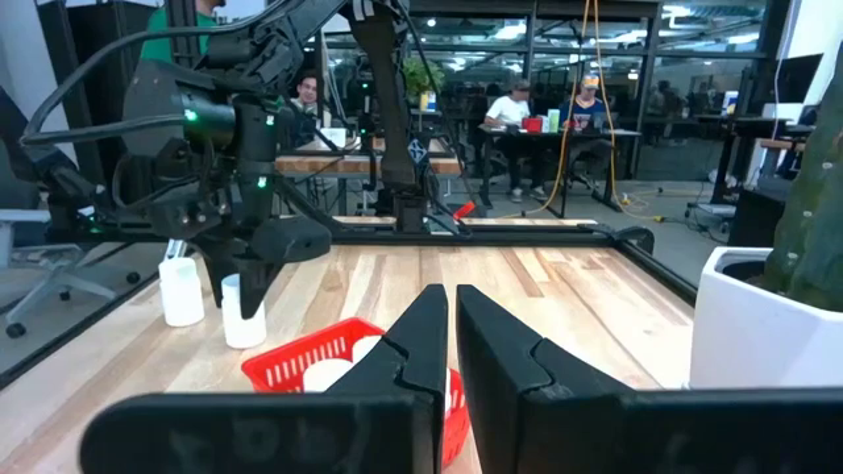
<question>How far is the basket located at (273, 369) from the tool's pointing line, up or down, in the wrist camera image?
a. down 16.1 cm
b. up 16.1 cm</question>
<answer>a.</answer>
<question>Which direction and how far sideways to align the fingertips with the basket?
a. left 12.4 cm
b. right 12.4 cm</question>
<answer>a.</answer>
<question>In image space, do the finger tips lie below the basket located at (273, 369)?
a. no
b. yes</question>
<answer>a.</answer>
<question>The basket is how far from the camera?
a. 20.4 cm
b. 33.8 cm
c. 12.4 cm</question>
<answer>b.</answer>
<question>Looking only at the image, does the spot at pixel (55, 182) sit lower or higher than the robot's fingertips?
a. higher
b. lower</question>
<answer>a.</answer>
